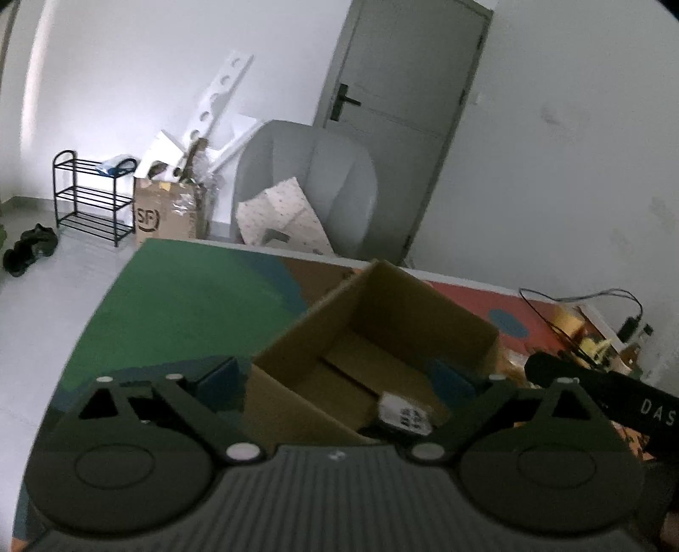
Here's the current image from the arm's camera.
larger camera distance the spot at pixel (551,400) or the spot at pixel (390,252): spot at pixel (390,252)
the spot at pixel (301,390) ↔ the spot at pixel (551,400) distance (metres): 0.24
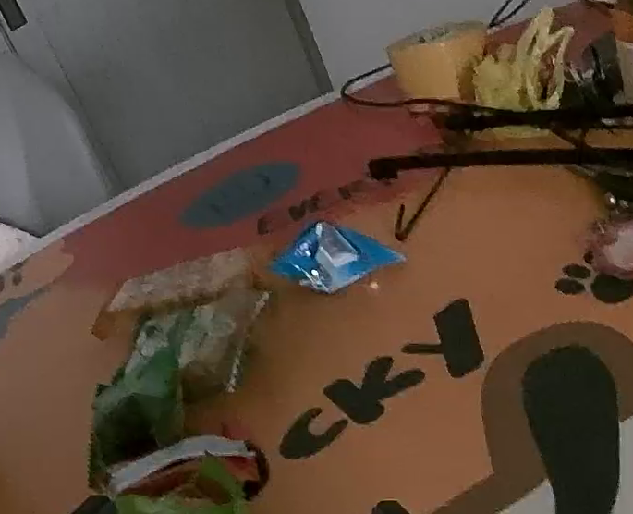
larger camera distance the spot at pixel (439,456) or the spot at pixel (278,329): spot at pixel (278,329)
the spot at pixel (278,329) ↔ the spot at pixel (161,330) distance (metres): 0.06
